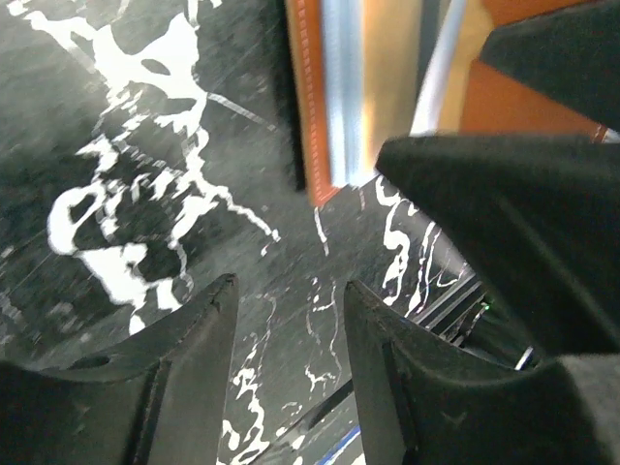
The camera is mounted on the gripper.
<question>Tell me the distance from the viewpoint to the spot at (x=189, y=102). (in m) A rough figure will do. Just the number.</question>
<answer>0.13</answer>
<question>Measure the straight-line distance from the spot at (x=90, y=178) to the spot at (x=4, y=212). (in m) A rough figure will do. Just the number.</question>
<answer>0.02</answer>
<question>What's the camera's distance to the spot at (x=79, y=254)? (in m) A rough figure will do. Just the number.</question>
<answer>0.12</answer>
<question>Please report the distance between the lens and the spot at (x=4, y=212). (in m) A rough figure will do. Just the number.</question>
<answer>0.10</answer>
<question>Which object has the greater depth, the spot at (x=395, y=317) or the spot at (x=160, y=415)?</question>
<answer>spot at (x=395, y=317)</answer>
